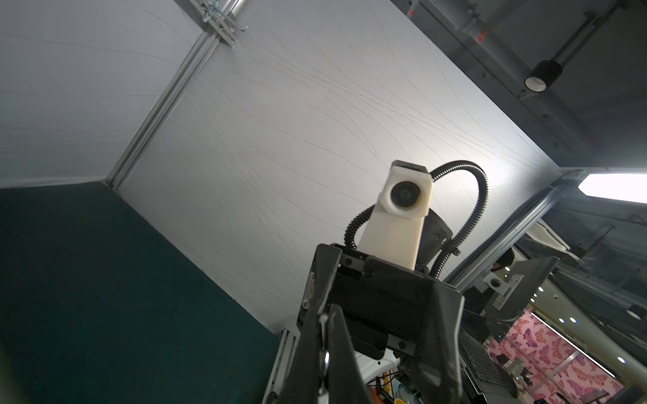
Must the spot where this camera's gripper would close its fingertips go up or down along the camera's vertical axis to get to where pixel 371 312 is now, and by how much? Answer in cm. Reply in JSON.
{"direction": "down", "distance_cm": 3.9}

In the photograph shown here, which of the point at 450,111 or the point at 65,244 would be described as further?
the point at 450,111

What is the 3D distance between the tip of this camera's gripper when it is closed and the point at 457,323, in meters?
0.09

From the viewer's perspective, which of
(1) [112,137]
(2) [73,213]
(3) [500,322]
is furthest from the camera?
(1) [112,137]

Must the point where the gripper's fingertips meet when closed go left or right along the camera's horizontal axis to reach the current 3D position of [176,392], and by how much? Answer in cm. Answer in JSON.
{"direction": "left", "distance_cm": 27.6}

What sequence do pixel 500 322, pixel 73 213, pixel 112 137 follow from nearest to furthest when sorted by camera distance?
pixel 500 322, pixel 73 213, pixel 112 137

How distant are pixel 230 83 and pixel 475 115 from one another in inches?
29.06

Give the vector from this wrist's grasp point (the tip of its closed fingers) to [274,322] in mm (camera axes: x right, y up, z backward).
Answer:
(-156, -363, -684)

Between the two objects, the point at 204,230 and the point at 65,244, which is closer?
the point at 65,244

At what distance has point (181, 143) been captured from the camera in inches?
28.96

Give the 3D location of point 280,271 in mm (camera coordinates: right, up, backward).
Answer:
(-132, -242, -756)

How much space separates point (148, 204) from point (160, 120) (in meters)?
0.27

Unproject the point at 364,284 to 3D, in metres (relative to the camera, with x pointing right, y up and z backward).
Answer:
(0.037, -0.069, -0.184)

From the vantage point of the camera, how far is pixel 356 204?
712 mm

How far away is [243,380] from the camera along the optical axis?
54.2 cm

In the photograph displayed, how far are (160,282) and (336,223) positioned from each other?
501 mm

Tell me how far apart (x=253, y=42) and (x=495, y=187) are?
2.726 ft

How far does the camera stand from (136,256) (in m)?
0.59

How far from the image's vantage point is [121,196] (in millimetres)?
769

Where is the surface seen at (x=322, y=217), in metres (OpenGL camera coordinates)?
(0.008, -0.072, -0.725)

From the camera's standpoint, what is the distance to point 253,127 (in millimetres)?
712

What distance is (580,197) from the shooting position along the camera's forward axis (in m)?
0.58

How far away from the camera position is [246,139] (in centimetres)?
71.8

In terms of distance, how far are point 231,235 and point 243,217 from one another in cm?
7.1

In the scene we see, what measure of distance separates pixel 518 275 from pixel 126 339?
3.193ft

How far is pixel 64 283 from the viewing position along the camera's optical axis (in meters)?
0.44

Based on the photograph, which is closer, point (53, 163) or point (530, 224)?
point (53, 163)
